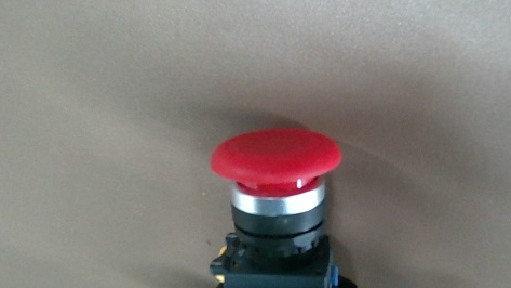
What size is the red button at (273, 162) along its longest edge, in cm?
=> ~3.8 centimeters.
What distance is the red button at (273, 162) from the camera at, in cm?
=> ~11.7 centimeters.
